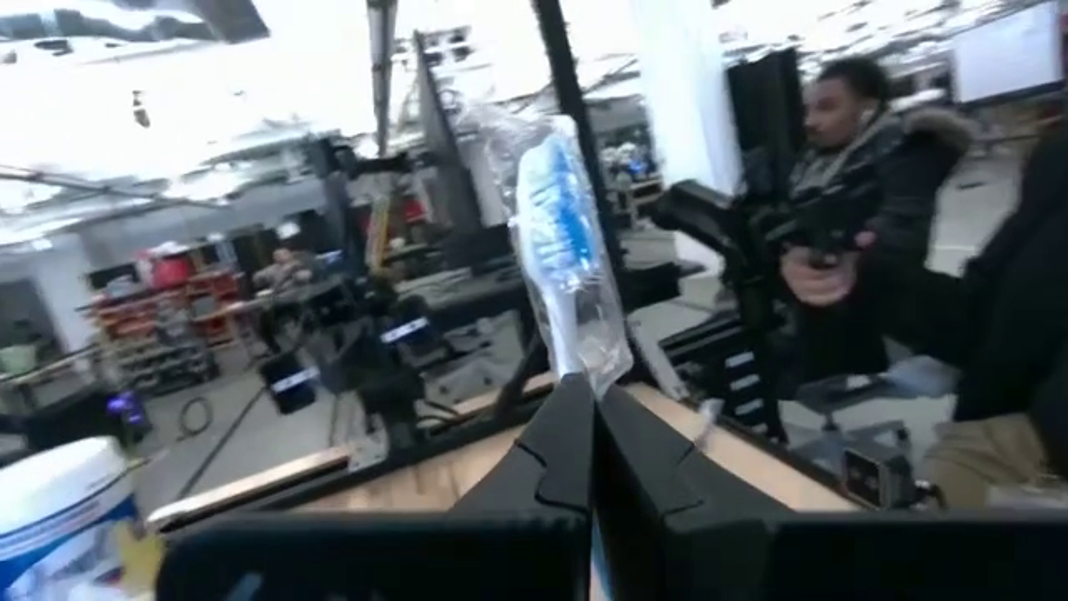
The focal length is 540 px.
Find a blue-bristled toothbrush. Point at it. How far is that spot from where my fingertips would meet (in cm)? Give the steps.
Where the fingertips would meet: pixel (589, 399), depth ≈ 11.0 cm
Blue-bristled toothbrush: pixel (558, 252), depth ≈ 11.7 cm
Ahead = object depth - fingertip depth = 11.7 - 11.0 = 0.7 cm
Right of the fingertips ≈ -0.6 cm
Down from the fingertips ≈ -3.0 cm
Distance = √(ahead² + right² + down²) = √(0.7² + (-0.6)² + (-3.0)²) = 3.1 cm
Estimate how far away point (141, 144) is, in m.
3.588
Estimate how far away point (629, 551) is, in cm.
7.5
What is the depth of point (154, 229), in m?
3.674
